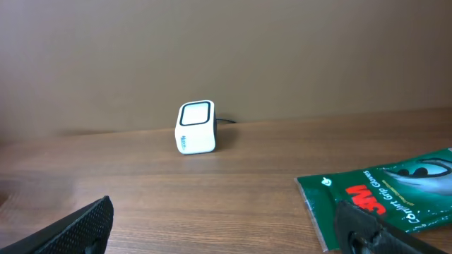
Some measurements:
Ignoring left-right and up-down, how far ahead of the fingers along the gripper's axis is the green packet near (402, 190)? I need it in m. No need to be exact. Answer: 0.17 m.
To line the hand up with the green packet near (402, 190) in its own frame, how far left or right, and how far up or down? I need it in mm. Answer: 240 mm to the right, 134 mm down.
